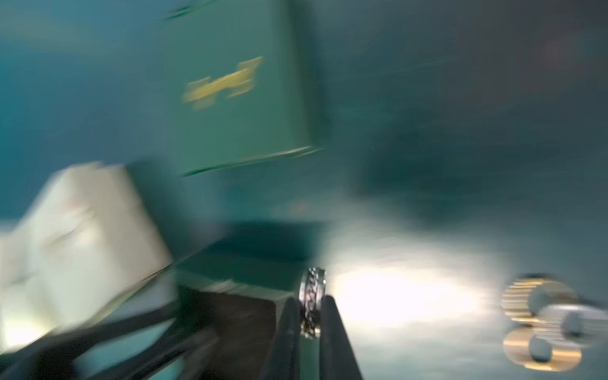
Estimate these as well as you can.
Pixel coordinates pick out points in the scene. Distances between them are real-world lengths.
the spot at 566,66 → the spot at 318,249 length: 13.4 centimetres
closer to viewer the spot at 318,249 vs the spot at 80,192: The spot at 318,249
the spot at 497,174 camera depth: 11.9 centimetres
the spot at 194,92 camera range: 14.8 centimetres
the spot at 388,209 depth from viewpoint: 13.9 centimetres
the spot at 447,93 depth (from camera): 12.0 centimetres
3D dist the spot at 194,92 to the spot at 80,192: 11.2 centimetres
